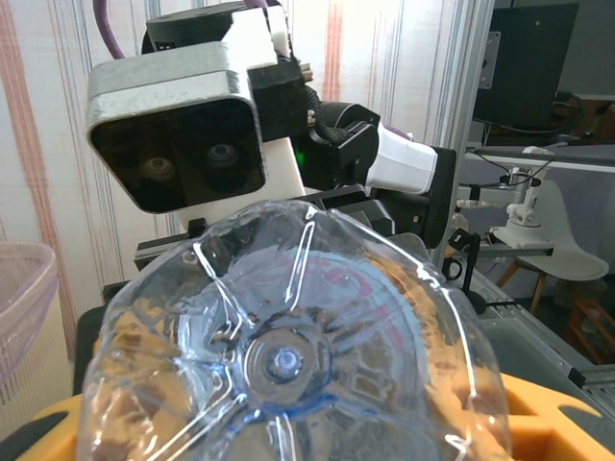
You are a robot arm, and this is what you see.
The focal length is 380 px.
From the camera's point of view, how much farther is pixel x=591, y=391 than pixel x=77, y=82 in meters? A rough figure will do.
0.10
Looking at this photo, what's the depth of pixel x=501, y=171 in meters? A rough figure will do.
0.91
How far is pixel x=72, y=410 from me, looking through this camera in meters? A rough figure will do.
0.06
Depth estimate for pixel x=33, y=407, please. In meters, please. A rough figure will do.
0.44
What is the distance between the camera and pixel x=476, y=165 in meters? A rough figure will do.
0.91
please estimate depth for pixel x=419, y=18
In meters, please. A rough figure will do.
0.66
